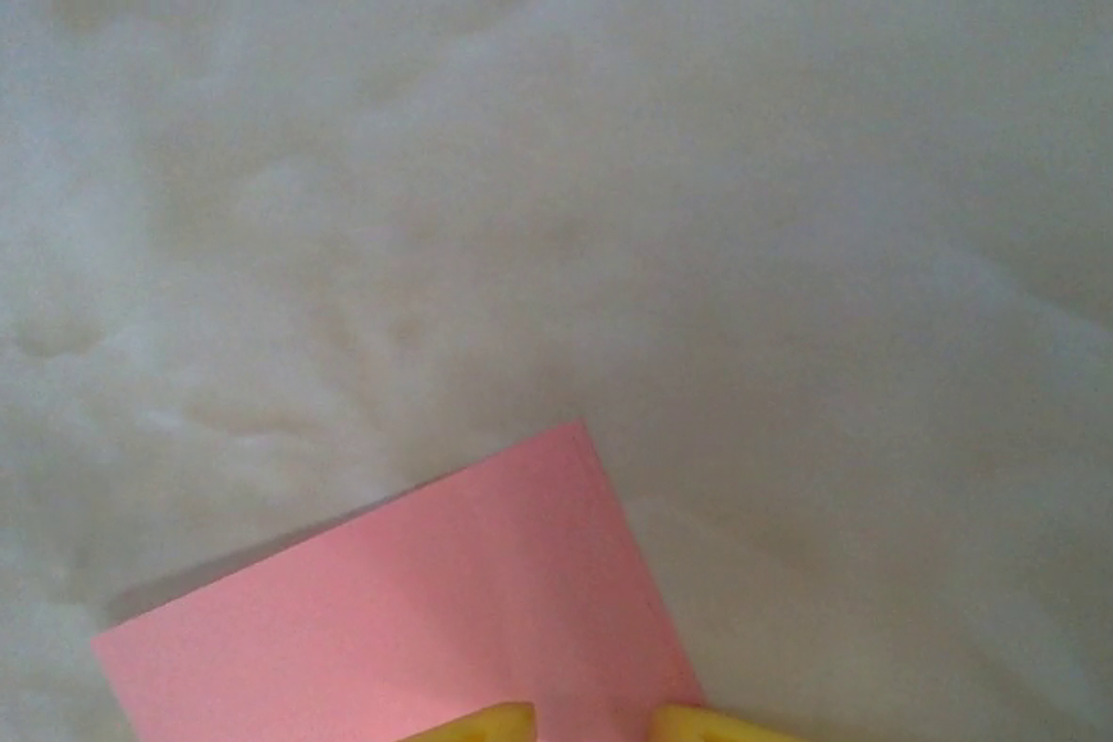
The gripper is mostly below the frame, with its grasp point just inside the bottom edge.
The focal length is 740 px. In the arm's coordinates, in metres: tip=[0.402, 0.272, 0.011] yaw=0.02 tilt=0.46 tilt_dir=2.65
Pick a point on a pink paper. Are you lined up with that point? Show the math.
Pink paper: pixel (496, 584)
Spot straight below the gripper: (612, 733)
Error right in the image ≈ -0.016 m
Error up in the image ≈ 0.018 m
Image right, in the arm's axes = (cos(yaw), sin(yaw)) = (cos(0.02), sin(0.02)) = (1.000, 0.020)
Image up, in the arm's axes = (-sin(yaw), cos(yaw)) = (-0.020, 1.000)
Move = error right × image right + error up × image up = -0.016 × (1.000, 0.020) + 0.018 × (-0.020, 1.000) = (-0.016, 0.018) m
New position = tip + move = (0.402, 0.272) + (-0.016, 0.018) = (0.386, 0.290) m
Length of the move = √((-0.016)² + 0.018²) = 0.024 m
Lined up (within 0.02 m)? 0.024 ≥ 0.02, so no
